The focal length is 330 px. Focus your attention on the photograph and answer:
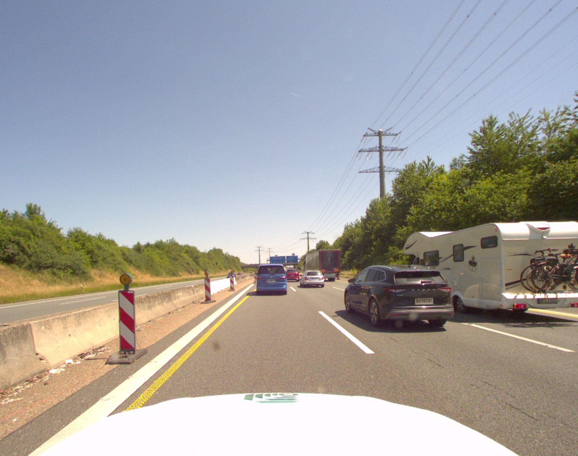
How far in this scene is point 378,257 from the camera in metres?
48.6

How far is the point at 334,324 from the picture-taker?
29.5 ft

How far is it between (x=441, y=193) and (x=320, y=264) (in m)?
14.6

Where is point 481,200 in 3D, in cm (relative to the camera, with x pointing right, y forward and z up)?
(1392, 2573, 187)

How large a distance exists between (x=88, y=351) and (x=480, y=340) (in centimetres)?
779

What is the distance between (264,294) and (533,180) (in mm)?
23219

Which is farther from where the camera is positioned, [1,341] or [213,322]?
[213,322]

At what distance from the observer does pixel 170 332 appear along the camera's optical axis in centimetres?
797

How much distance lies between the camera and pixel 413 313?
772 cm

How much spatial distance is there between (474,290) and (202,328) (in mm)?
8310

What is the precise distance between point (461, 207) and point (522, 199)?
406cm

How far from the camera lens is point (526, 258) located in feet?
29.5

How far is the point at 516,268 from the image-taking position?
29.4 ft

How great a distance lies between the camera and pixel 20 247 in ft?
117

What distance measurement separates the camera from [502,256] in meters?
9.41

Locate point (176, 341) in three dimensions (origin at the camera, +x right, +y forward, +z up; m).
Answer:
(-2.45, 6.80, -2.42)

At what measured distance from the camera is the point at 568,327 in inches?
330

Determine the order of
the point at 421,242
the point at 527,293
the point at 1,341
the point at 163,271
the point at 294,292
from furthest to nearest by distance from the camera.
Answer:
the point at 163,271 → the point at 294,292 → the point at 421,242 → the point at 527,293 → the point at 1,341

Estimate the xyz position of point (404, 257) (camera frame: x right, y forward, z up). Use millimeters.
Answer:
(13100, 39282, -3533)

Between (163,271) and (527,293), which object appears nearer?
(527,293)

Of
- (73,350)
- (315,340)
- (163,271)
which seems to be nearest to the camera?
(73,350)

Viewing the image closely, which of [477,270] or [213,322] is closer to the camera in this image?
[213,322]

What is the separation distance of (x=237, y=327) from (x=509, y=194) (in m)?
23.8
